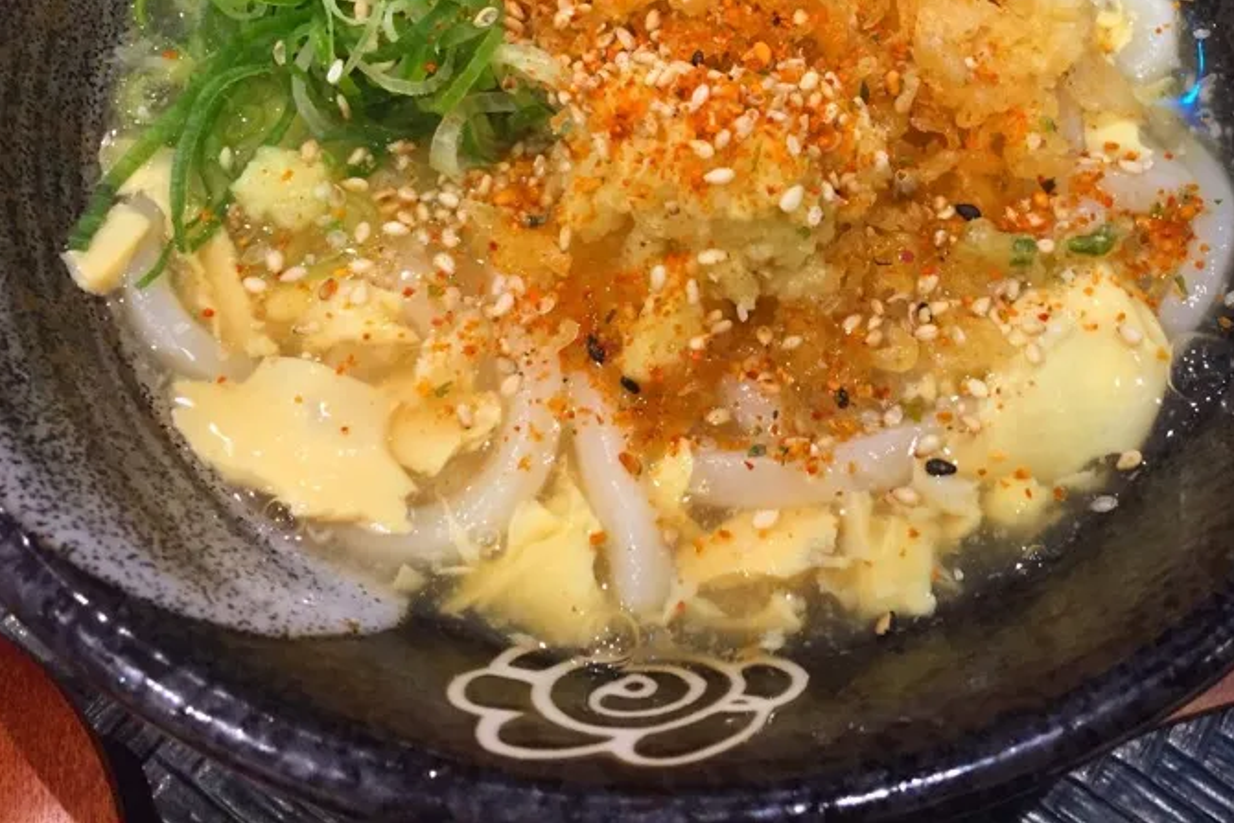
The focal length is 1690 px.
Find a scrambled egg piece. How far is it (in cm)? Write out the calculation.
Position in the image: (301, 440)
Edge pixels: (174, 387), (411, 486)
Span in pixels = sqrt((411 - 174)**2 + (486 - 387)**2) = 257 px
Physical span ~ 3.2 cm
Depth = focal length * physical span / span in pixels = 1690 * 3.2 / 257 = 21.0 cm
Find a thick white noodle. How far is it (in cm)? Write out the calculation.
Position in the image: (619, 509)
Edge pixels: (577, 378), (656, 617)
Span in pixels = sqrt((656 - 577)**2 + (617 - 378)**2) = 252 px
Physical span ~ 3.2 cm
Depth = focal length * physical span / span in pixels = 1690 * 3.2 / 252 = 21.5 cm
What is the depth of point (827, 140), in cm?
22.0
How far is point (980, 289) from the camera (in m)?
0.231
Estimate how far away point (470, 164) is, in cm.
23.1
